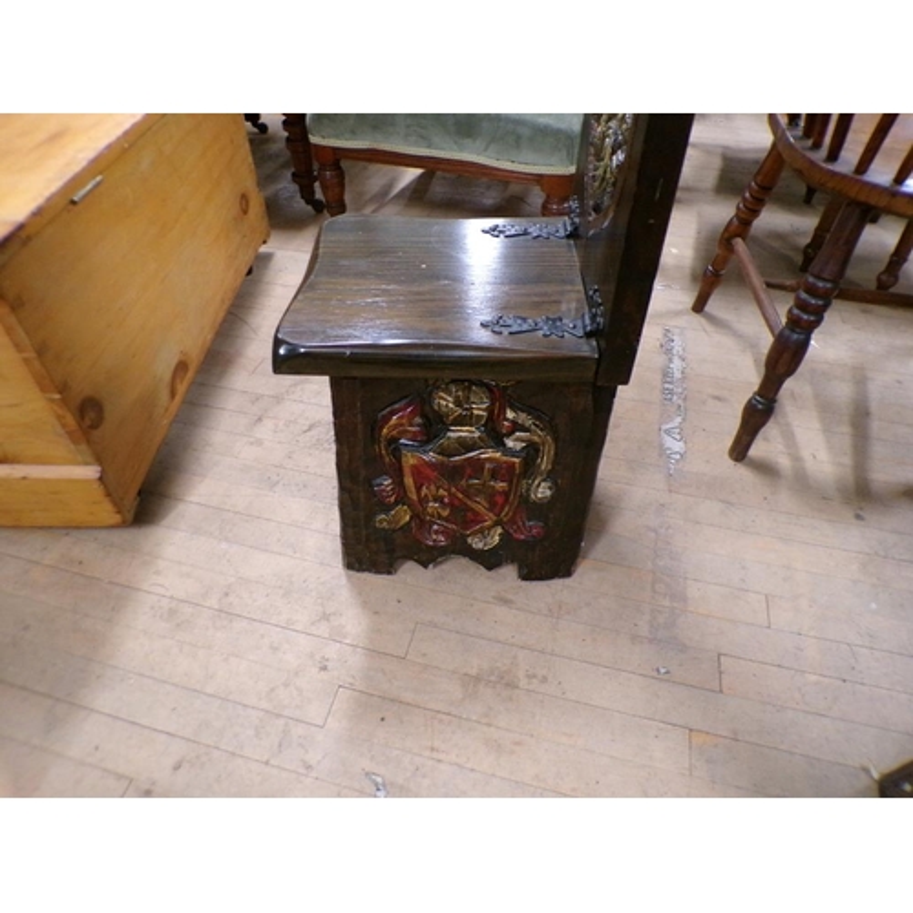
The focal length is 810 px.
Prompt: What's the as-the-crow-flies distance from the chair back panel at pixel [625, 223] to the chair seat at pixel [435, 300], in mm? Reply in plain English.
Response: From the chair back panel at pixel [625, 223] to the chair seat at pixel [435, 300] it is 268 mm.

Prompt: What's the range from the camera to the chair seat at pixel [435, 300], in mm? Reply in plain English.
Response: The range from the camera to the chair seat at pixel [435, 300] is 1041 mm.

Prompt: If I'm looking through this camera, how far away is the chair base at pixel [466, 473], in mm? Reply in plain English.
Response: The chair base at pixel [466, 473] appears at a camera distance of 1119 mm.

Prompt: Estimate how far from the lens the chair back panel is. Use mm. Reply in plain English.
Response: The z-distance from the camera to the chair back panel is 886 mm.

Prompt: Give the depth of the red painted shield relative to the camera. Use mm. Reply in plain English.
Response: Relative to the camera, the red painted shield sits at a depth of 1139 mm.

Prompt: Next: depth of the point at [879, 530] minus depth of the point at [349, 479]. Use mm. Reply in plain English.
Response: The depth gap between the point at [349, 479] and the farther point at [879, 530] is 233 mm.

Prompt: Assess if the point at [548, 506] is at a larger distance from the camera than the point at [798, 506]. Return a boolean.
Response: False

